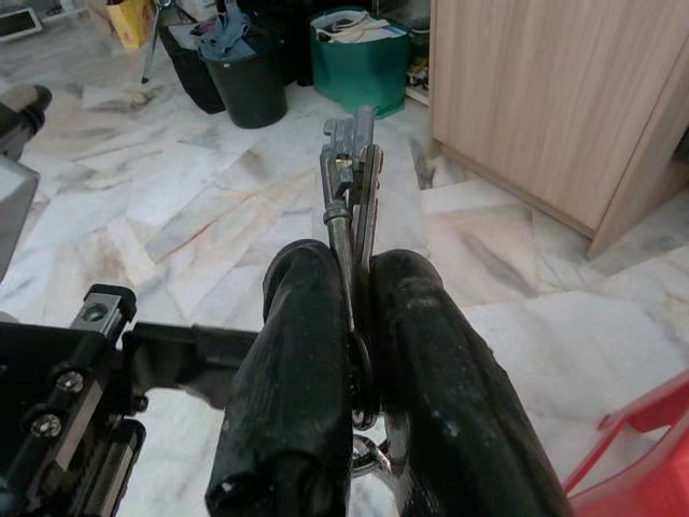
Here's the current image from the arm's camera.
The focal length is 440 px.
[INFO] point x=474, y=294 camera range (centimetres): 106.0
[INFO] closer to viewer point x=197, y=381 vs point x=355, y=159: point x=355, y=159
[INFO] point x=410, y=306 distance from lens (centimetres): 7.3
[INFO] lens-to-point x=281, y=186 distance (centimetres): 142.2
